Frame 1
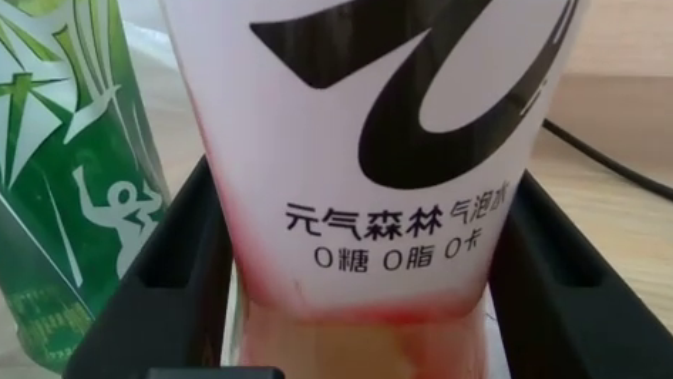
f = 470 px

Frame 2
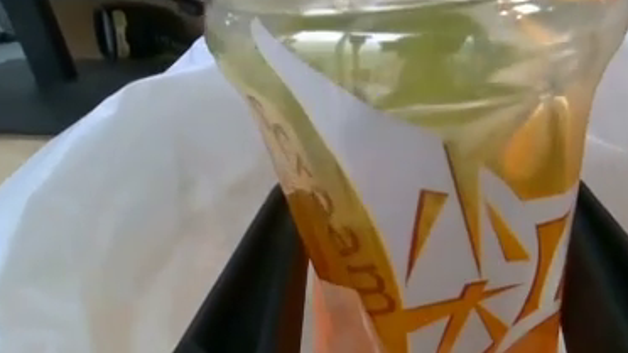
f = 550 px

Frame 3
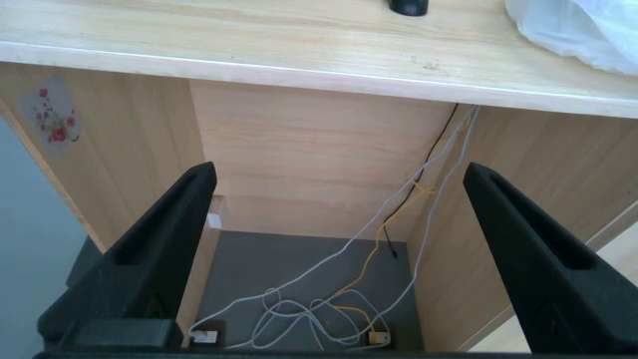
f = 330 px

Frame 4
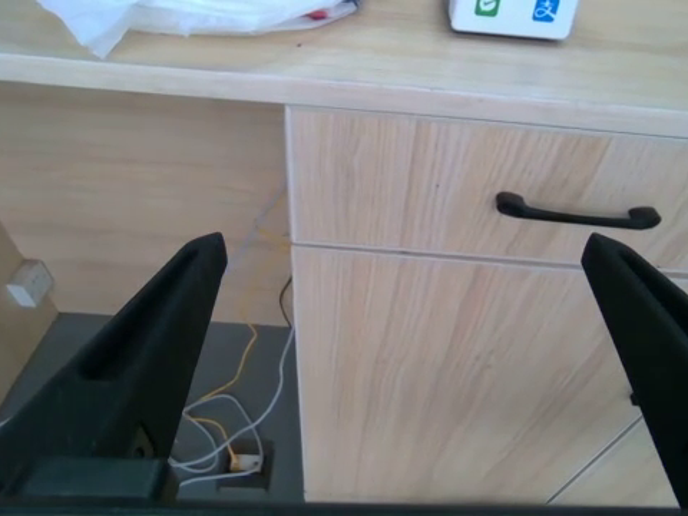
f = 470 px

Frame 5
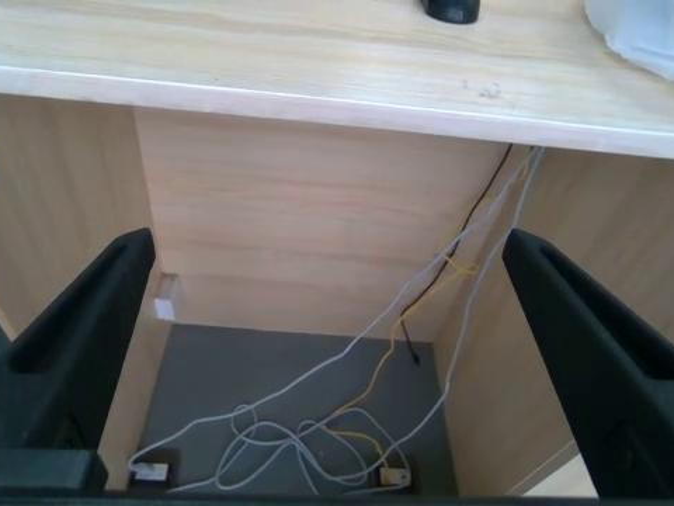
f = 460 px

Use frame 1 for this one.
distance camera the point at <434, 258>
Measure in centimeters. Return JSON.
{"estimate_cm": 7.9}
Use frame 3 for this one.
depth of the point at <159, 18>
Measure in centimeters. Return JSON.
{"estimate_cm": 34.0}
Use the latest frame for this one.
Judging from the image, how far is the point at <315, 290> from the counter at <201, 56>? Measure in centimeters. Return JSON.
{"estimate_cm": 91.1}
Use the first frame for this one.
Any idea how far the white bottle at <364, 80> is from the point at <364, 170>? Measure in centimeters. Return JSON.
{"estimate_cm": 1.4}
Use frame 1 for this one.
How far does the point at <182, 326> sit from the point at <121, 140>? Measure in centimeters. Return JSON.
{"estimate_cm": 8.1}
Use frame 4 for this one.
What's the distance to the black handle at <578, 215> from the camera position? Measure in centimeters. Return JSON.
{"estimate_cm": 34.8}
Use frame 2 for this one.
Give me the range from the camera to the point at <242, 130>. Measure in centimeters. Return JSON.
{"estimate_cm": 20.0}
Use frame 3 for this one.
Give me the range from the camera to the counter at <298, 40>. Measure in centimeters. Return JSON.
{"estimate_cm": 32.9}
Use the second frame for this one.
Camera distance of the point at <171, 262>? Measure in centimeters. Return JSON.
{"estimate_cm": 19.4}
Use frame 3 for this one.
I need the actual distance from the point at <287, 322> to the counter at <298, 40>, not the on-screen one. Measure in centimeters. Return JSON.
{"estimate_cm": 99.2}
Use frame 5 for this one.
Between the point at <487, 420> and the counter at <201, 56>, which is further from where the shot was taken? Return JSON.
{"estimate": "point at <487, 420>"}
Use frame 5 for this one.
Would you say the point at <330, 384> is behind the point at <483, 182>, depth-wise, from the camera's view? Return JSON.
{"estimate": true}
